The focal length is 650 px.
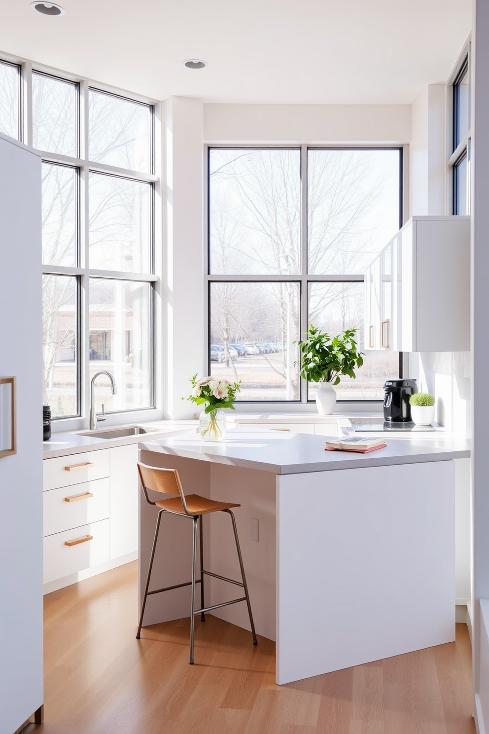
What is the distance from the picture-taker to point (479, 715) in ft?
7.85

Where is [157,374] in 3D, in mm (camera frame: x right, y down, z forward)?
(-695, 57, 5254)

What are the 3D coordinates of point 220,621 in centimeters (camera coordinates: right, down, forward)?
(-13, 136, 349)

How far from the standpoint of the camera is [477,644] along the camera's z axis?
246 centimetres

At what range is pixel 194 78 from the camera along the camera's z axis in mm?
4727

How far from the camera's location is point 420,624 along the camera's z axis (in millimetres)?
3131

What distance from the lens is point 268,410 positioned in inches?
214

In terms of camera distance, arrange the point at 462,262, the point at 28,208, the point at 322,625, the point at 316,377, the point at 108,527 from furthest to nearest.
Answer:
the point at 316,377, the point at 108,527, the point at 462,262, the point at 322,625, the point at 28,208

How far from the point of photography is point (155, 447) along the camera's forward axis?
332 centimetres

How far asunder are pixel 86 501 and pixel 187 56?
9.75ft

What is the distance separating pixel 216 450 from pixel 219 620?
1.03m

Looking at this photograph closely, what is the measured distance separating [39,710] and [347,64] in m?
4.20

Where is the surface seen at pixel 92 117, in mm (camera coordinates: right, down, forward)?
(-1124, -1846, 4836)

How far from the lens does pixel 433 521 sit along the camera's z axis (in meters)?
3.15

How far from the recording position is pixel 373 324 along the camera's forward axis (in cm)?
474

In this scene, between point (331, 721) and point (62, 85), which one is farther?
point (62, 85)

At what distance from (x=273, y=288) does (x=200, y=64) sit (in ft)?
6.03

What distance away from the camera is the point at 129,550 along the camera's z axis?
14.3 ft

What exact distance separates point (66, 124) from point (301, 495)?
3297mm

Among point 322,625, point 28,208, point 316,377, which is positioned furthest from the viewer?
point 316,377

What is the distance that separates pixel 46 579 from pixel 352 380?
9.45ft

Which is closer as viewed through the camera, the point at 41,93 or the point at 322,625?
the point at 322,625

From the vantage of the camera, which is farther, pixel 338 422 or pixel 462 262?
pixel 338 422
